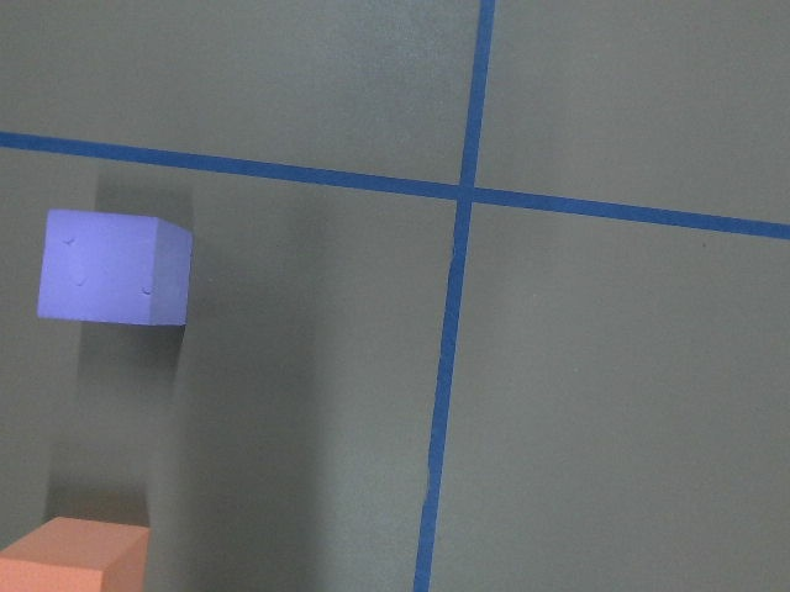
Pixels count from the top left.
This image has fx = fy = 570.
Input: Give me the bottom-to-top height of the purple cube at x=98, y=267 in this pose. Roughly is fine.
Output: 6 centimeters.
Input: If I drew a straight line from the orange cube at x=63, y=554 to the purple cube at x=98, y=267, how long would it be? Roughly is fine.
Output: 16 centimeters.
